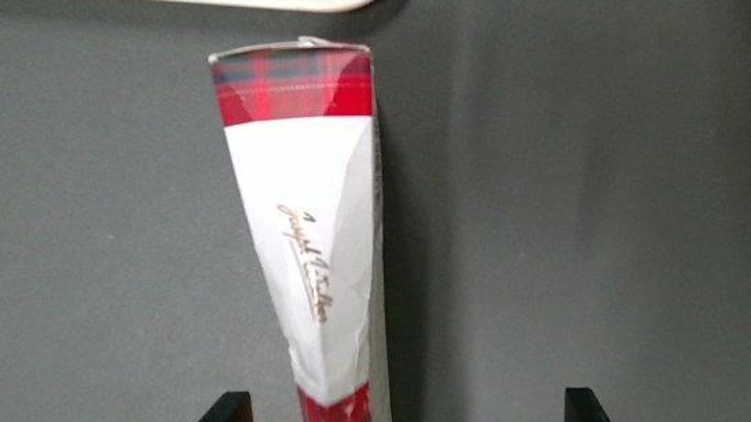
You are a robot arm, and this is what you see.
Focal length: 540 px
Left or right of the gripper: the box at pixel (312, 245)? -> Left for the box at pixel (312, 245).
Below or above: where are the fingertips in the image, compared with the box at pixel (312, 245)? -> In the image, the fingertips are below the box at pixel (312, 245).
